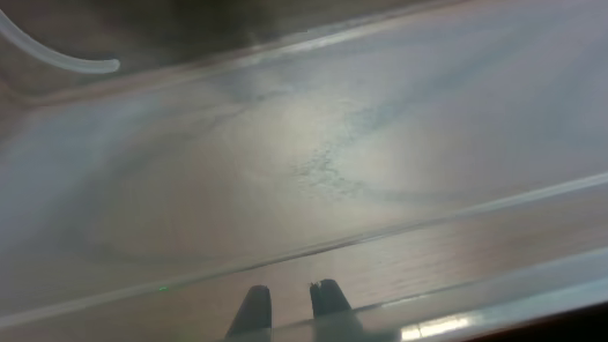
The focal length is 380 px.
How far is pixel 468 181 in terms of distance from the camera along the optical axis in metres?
0.169

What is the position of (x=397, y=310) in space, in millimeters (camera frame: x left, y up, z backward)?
(-54, -80, -215)

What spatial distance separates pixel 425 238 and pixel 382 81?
90 millimetres

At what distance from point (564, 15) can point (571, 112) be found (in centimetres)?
4.3

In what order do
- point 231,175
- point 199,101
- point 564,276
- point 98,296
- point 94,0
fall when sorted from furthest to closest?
point 564,276 > point 98,296 > point 231,175 > point 199,101 > point 94,0

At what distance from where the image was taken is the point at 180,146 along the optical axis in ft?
0.474

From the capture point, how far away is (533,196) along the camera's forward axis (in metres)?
0.177

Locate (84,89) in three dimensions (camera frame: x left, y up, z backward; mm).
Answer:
(74, 28, -127)

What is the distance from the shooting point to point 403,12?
0.124 meters

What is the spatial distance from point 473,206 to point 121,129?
6.17 inches

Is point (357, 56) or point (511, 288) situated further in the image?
point (511, 288)

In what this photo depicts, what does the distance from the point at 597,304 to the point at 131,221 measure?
0.915 feet

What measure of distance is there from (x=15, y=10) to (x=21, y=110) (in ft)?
0.111

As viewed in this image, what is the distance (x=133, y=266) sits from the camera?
0.587 feet

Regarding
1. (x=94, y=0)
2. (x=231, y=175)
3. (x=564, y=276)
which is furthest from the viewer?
(x=564, y=276)

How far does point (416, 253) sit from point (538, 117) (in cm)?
8.6

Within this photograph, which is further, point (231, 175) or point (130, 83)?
point (231, 175)

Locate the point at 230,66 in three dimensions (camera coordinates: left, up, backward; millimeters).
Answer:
(25, 36, -128)

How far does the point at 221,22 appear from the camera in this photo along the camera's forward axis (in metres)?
0.120

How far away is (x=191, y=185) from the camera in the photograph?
0.156 m

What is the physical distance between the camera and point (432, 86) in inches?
5.53

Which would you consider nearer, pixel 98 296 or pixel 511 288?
pixel 98 296

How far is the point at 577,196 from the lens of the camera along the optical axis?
180 mm
